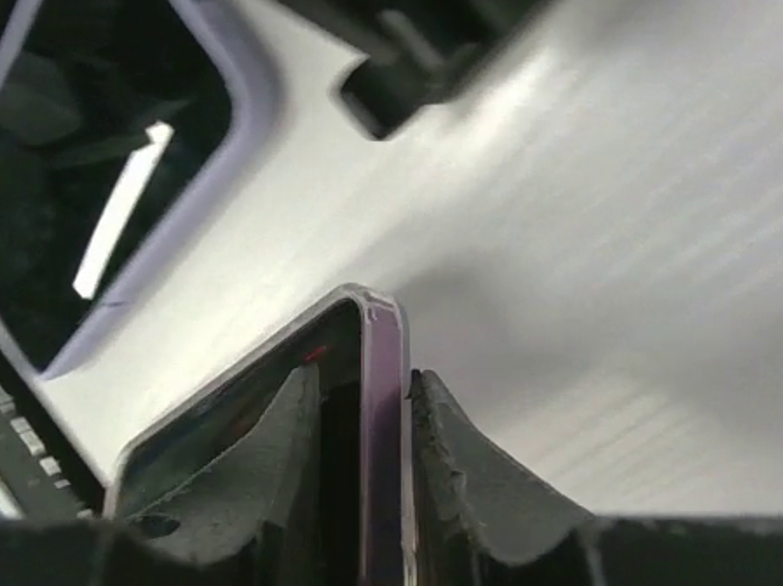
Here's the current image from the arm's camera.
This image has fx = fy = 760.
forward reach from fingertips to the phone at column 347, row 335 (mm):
5
